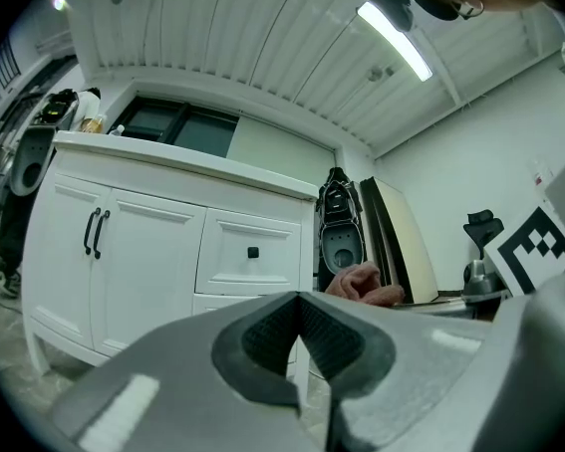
Question: How far into the scene is pixel (405, 113), counting from the camera? Use inches. Digits only.
Answer: 61.7

Question: Camera-to-pixel (302, 236) range? Use inches. Digits only.
Answer: 19.5

Question: Is pixel (280, 195) nearer the camera than pixel (324, 96), or is it the reverse?
Answer: pixel (280, 195)

Question: I'm trying to figure out if pixel (399, 212) or pixel (252, 199) is closer to the camera. Which?
Answer: pixel (252, 199)

Question: Length of the straight line joining pixel (280, 195) and pixel (252, 199)? Use inches. Digits only.
Answer: 3.9

